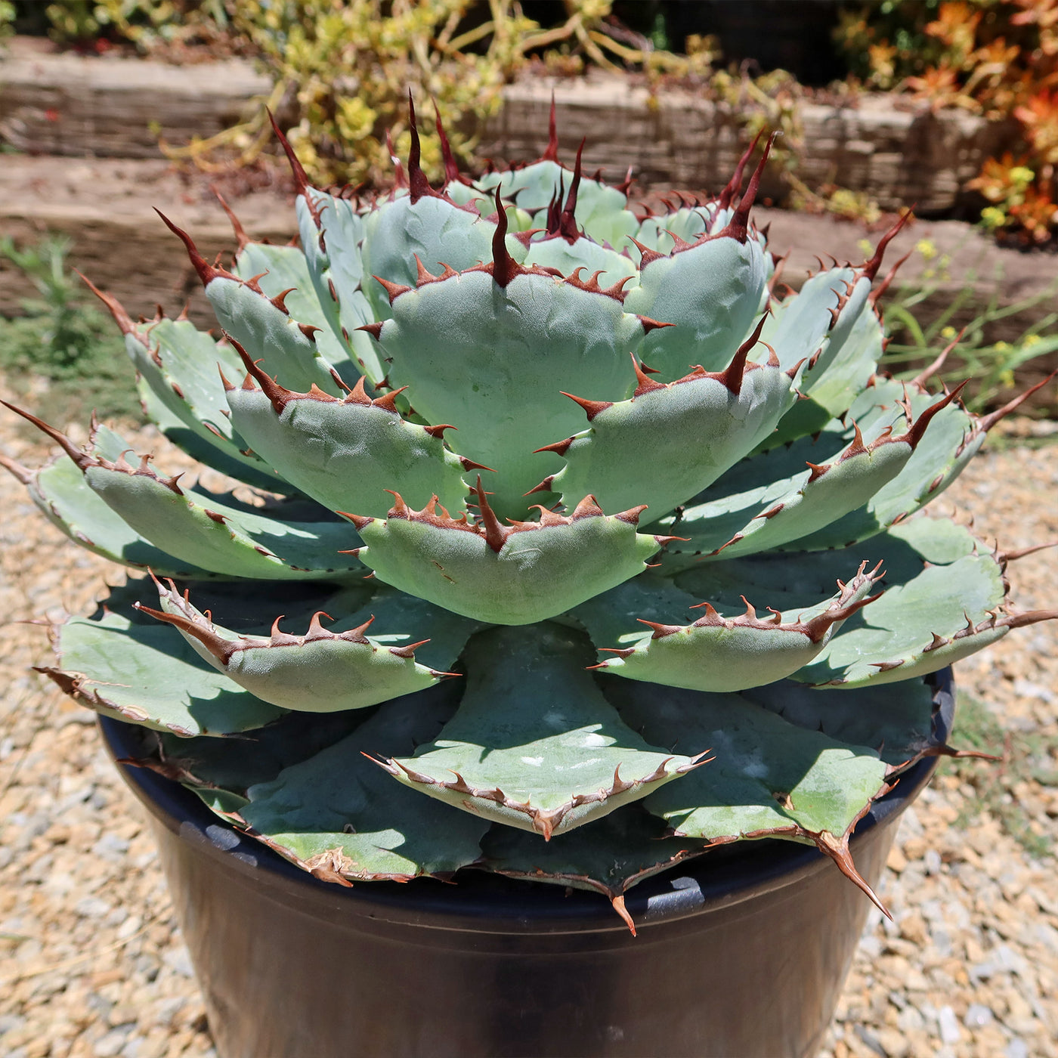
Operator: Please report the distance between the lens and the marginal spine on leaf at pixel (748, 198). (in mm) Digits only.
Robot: 469
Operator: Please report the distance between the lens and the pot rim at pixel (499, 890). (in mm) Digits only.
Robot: 479
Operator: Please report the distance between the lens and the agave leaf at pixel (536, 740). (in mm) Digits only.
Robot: 480
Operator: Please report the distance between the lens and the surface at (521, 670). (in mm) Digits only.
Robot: 512
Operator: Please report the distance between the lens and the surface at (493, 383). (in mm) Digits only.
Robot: 483
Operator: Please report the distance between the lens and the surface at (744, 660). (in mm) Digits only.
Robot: 450
